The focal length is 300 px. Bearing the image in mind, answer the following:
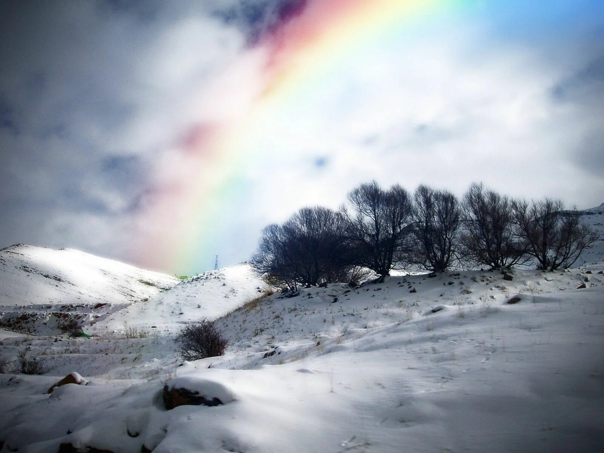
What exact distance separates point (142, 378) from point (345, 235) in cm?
1811

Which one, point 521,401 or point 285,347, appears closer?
point 521,401

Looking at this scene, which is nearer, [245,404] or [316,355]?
[245,404]

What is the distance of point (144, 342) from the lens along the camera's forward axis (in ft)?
55.9

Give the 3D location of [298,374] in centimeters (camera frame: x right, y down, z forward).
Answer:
(-6, 237, 484)

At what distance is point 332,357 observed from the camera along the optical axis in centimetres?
610

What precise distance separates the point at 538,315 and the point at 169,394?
6.55m

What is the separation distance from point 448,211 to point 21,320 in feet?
121

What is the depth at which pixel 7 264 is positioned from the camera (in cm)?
4031

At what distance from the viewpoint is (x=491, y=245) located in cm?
2066

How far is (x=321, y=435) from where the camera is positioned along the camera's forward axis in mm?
3078

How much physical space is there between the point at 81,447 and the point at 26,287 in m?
45.1

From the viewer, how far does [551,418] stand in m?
2.75

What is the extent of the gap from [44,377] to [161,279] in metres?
66.4

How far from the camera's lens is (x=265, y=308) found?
20.1 m

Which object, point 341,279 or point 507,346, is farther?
point 341,279

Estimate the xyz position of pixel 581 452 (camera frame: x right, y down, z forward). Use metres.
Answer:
(2.10, 1.70, 2.27)

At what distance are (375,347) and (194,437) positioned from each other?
13.4 ft

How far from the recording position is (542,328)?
5035 millimetres

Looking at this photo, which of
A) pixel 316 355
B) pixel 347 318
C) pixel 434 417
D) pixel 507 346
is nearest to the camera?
pixel 434 417

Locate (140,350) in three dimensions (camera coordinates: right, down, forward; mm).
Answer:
(-8523, 6534, 15898)

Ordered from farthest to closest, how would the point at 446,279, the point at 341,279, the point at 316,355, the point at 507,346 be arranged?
the point at 341,279 → the point at 446,279 → the point at 316,355 → the point at 507,346

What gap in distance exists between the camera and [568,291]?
739 cm
